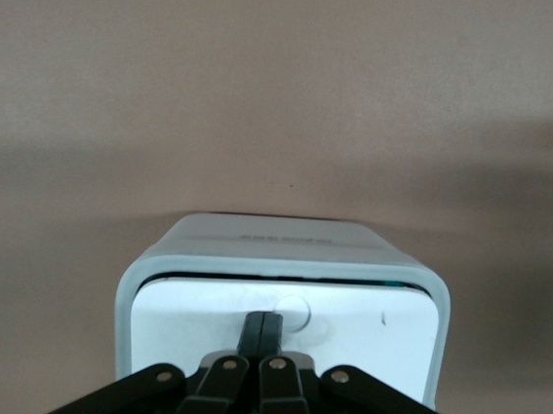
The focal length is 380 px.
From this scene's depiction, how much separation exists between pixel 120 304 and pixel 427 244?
0.22 metres

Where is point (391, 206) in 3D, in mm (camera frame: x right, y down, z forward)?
(85, -1, 277)

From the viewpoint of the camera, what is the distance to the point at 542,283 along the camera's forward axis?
29.4 centimetres

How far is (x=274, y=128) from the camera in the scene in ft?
0.86

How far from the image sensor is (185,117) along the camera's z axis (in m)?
0.26

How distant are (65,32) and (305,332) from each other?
0.24 metres

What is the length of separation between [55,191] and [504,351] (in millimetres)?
369

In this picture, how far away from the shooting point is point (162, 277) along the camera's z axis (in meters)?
0.15

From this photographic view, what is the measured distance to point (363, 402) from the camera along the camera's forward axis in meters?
0.10

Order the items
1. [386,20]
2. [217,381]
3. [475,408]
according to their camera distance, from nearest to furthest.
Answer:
[217,381], [386,20], [475,408]

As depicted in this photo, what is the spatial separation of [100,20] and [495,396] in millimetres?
418

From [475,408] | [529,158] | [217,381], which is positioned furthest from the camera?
[475,408]

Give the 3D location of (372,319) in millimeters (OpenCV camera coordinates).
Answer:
(40, 48, 158)

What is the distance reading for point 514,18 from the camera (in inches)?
10.08

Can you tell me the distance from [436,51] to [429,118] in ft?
0.15

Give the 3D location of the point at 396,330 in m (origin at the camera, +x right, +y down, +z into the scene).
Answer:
(0.051, 0.053, 0.159)

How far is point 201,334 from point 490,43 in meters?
0.27

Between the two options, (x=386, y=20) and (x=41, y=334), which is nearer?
(x=386, y=20)

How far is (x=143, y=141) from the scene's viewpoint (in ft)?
0.85

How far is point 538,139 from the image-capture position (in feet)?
0.89

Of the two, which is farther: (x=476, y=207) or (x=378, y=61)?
(x=476, y=207)

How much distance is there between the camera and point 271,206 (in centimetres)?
27.3

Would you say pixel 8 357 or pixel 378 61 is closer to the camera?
pixel 378 61
